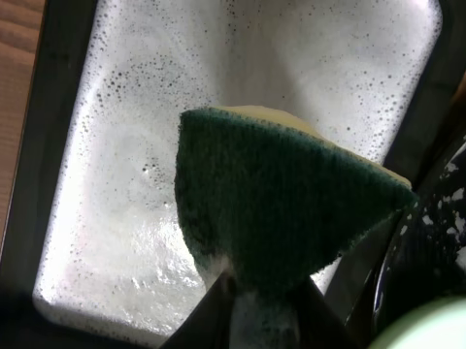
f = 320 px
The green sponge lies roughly 0.03 m from the fingertips.
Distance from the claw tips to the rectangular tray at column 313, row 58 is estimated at 0.13 m.
